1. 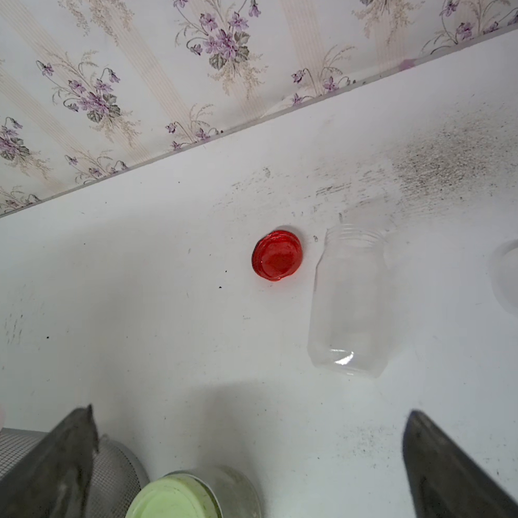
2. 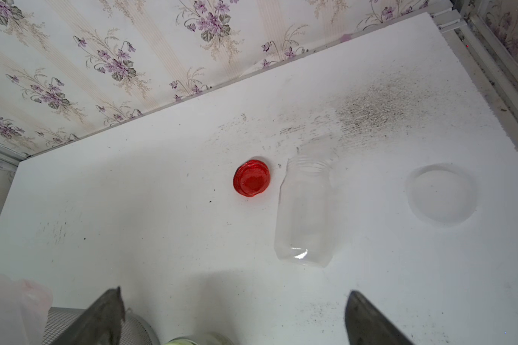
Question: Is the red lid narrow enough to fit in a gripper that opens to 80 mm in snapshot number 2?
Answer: Yes.

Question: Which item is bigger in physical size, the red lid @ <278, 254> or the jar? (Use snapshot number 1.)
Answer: The jar.

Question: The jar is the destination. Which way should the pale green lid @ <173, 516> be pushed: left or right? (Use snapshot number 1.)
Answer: Right.

